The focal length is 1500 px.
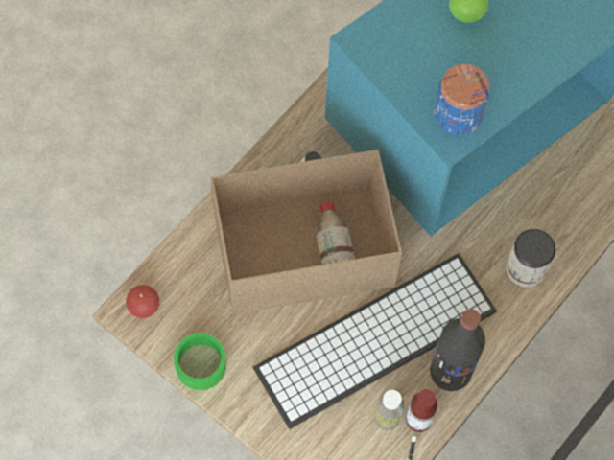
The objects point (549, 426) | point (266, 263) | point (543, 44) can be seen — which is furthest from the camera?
point (549, 426)

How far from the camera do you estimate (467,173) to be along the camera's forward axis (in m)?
2.802

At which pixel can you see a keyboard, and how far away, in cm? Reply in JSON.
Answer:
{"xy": [370, 341], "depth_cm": 267.1}

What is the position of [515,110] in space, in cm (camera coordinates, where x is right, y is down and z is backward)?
(35.1, -20.1, -251.3)

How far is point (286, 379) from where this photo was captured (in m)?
2.639

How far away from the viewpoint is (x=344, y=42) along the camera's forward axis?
255.5 centimetres

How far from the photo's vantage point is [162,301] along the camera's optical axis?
270.7 cm

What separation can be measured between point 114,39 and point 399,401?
160.5 centimetres

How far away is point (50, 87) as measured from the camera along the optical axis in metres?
3.718

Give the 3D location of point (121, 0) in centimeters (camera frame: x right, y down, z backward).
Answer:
(-47.4, -58.6, -381.4)

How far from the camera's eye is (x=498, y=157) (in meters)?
2.816

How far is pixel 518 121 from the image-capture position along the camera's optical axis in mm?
2845

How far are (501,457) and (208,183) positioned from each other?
95.6 centimetres

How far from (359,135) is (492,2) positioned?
35.2 centimetres

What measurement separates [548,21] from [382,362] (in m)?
0.663

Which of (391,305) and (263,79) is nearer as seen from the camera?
(391,305)

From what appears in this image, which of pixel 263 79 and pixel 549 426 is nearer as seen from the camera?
pixel 549 426

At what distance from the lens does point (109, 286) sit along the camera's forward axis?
3527mm
